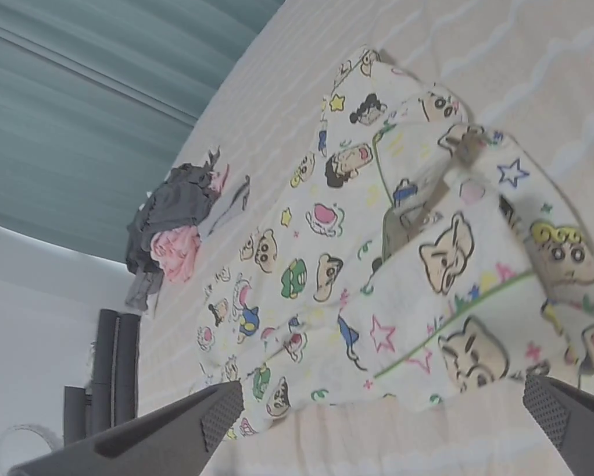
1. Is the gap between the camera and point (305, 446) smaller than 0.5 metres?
yep
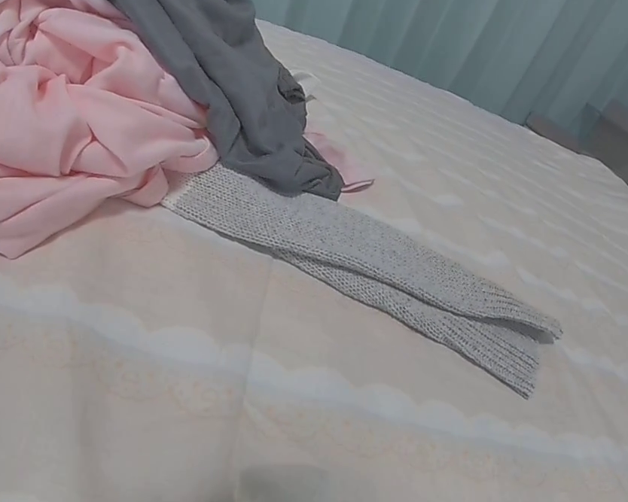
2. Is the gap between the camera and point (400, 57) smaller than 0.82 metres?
nope
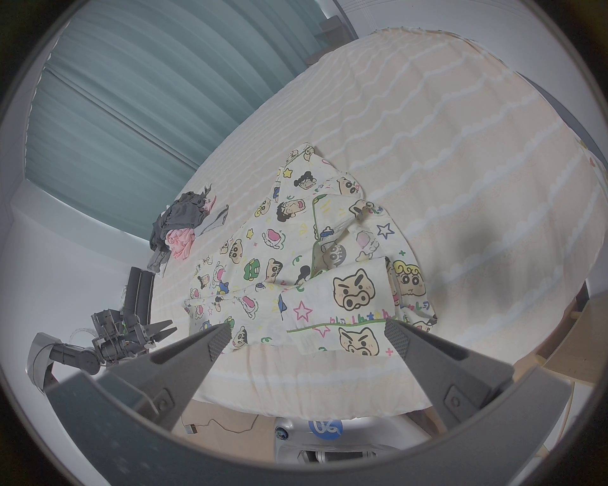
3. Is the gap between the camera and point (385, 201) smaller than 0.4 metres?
yep
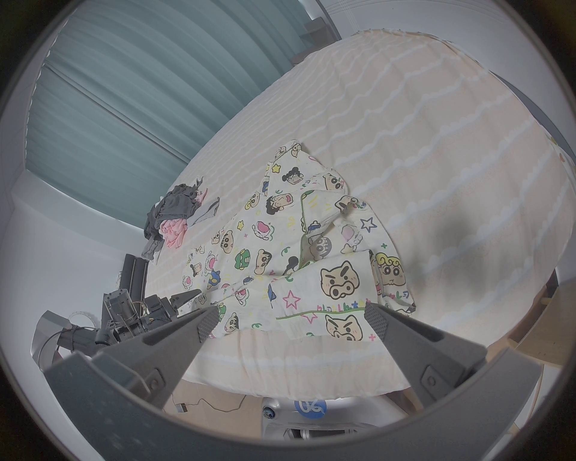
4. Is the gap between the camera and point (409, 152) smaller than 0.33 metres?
yep
